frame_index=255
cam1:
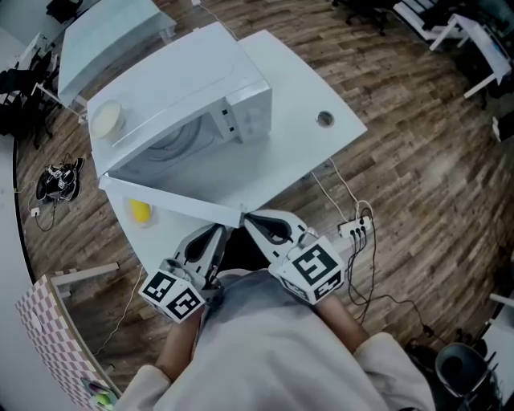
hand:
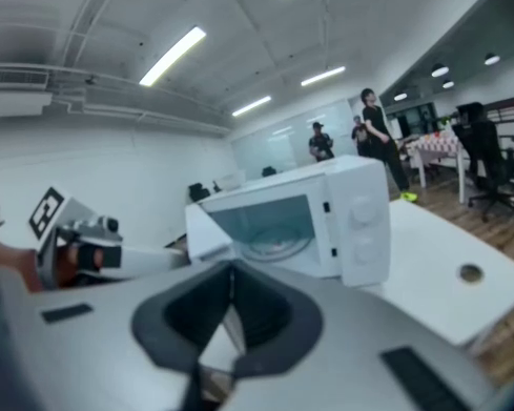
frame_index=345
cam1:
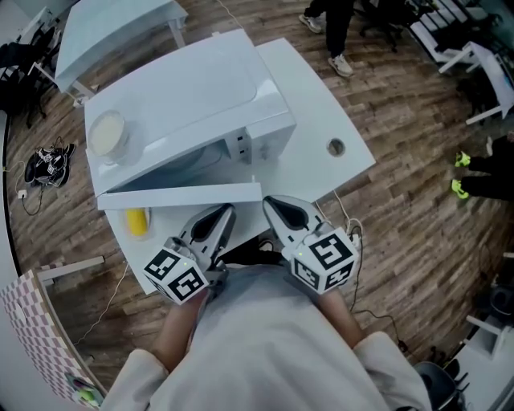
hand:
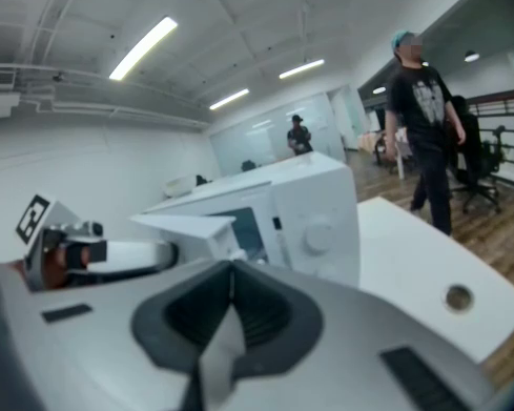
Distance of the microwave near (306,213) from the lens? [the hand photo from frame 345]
It's roughly 0.19 meters from the lens.
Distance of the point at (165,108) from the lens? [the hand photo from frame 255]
2.95 meters.
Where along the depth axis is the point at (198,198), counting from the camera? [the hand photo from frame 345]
I'd say 0.27 meters.
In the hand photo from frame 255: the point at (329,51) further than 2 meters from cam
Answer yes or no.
yes
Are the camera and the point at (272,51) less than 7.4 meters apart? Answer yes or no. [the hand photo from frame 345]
yes
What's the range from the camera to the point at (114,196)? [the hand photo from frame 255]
Close to 2.13 meters.
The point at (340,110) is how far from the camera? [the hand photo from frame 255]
It's about 4.25 meters away.
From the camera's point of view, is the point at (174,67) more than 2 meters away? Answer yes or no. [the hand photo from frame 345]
yes
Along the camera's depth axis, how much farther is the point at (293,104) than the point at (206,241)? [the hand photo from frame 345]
Looks like 4.34 meters.
